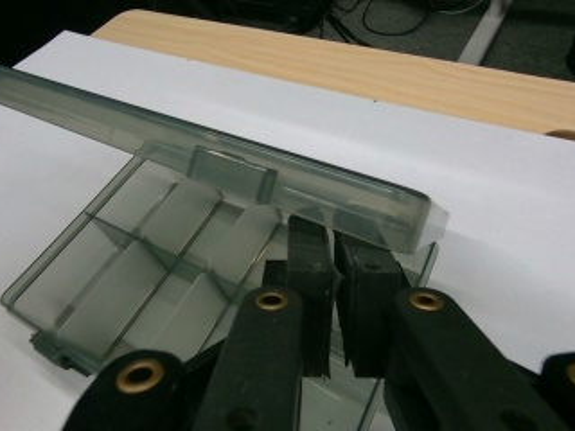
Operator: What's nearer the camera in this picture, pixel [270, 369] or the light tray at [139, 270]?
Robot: Pixel [270, 369].
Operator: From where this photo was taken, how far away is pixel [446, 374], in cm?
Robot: Approximately 5.1 cm.
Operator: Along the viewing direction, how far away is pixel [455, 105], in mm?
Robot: Approximately 328 mm.
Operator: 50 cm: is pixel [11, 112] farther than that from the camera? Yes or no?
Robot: No.
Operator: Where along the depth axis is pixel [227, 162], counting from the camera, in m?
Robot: Approximately 0.081 m.
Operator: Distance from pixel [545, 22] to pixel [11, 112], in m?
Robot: Approximately 1.635 m.
